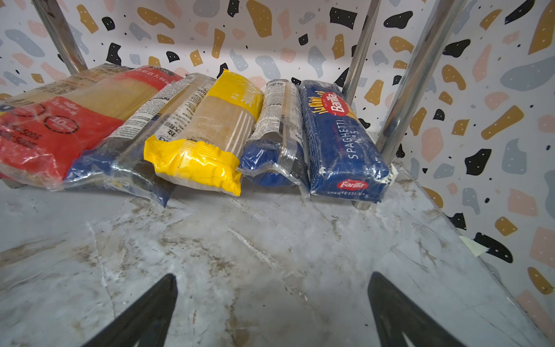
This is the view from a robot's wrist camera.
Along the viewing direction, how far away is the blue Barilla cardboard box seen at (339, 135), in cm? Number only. 20.0
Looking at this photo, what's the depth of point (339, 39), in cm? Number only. 39.9
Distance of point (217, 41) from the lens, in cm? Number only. 40.1
